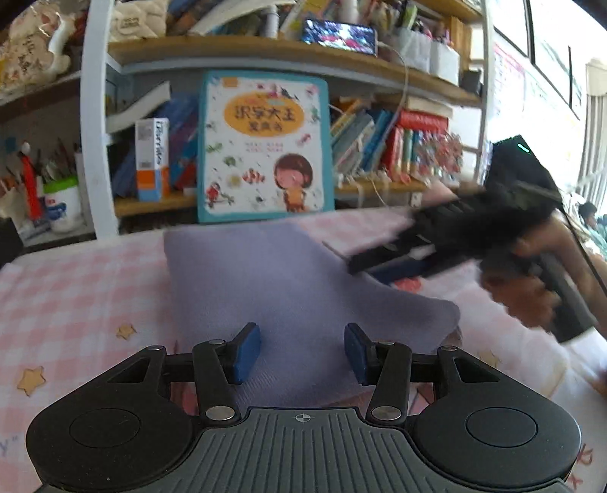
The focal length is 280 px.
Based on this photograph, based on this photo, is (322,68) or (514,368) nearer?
(514,368)

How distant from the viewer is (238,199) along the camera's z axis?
1.509ft

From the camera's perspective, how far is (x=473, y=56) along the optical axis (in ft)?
1.90

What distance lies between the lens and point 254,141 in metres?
0.46

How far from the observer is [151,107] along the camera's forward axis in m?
0.38

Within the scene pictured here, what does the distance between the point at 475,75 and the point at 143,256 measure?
895 millimetres

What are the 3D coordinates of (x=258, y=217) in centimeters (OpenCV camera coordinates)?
(-7.8, -7.5, 47.3)

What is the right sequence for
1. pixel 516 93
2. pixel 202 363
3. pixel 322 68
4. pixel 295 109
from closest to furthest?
pixel 202 363, pixel 295 109, pixel 322 68, pixel 516 93

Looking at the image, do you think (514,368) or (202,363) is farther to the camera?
(514,368)

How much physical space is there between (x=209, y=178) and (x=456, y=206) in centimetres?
39.1

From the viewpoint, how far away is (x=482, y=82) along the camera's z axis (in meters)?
0.57

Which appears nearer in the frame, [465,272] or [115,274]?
[115,274]

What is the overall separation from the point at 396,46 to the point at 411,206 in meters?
0.37

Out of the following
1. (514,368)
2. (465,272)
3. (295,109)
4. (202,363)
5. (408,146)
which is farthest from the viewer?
(408,146)

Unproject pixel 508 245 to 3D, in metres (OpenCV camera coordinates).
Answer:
(0.152, -0.012, 0.171)

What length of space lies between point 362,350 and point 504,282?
0.16 metres

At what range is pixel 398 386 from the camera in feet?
0.23

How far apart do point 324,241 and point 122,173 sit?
0.40 metres

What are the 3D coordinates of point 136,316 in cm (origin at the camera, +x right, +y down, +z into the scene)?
(-16.2, 5.3, 23.6)

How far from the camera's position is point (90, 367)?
0.558ft

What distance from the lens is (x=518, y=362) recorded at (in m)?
0.20

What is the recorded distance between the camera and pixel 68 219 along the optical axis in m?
0.39

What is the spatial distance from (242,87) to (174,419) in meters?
0.53
